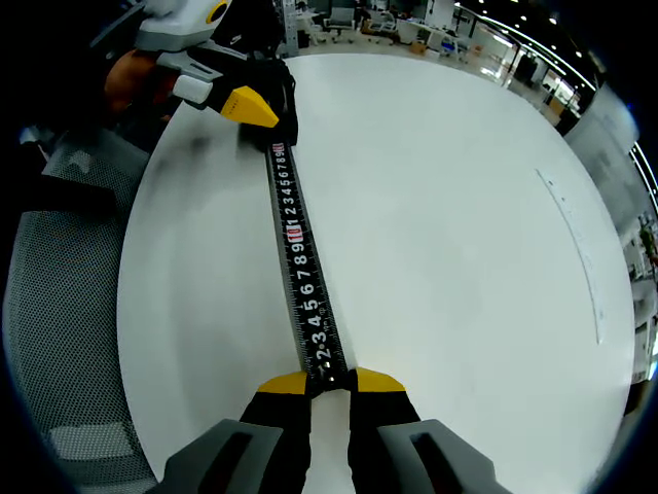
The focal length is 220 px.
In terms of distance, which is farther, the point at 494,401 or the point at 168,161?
the point at 168,161

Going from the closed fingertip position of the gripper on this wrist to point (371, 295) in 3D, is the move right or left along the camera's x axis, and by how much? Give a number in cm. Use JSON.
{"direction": "right", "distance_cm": 2.2}

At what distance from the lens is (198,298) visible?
0.14 metres

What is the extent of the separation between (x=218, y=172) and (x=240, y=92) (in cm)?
8.7

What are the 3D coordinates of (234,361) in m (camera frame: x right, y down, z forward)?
(-0.066, 0.067, 0.127)

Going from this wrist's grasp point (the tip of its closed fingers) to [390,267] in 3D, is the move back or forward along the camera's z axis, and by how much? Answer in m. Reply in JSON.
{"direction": "forward", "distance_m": 0.025}

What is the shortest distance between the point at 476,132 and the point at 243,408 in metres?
0.40

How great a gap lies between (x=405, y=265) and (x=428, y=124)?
0.20 m

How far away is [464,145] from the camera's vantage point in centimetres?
20.3

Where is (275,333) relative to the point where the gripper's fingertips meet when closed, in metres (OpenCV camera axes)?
(-0.042, -0.015, 0.009)

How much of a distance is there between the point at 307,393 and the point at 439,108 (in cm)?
36.3

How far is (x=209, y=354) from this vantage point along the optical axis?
12.8 centimetres

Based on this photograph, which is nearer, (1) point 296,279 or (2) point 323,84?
(1) point 296,279

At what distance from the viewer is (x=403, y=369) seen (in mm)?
126

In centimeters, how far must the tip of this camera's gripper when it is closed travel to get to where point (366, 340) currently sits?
2.3

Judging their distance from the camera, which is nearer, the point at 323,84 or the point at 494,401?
the point at 494,401

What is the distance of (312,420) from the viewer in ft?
0.38

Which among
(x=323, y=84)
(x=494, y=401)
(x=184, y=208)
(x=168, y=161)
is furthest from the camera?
(x=323, y=84)

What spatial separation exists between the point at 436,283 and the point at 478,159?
0.18 metres

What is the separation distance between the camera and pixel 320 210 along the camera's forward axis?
16.6cm

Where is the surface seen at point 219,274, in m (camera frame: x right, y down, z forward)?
(-0.084, 0.008, 0.148)

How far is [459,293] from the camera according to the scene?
144 mm

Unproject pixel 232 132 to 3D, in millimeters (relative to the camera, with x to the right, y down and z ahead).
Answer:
(-119, -157, 208)

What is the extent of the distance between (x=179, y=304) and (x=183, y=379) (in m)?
0.06

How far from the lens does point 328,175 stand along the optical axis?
17.8 centimetres

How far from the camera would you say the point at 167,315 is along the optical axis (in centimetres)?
13.5

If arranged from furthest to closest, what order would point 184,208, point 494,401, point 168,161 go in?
point 168,161
point 184,208
point 494,401
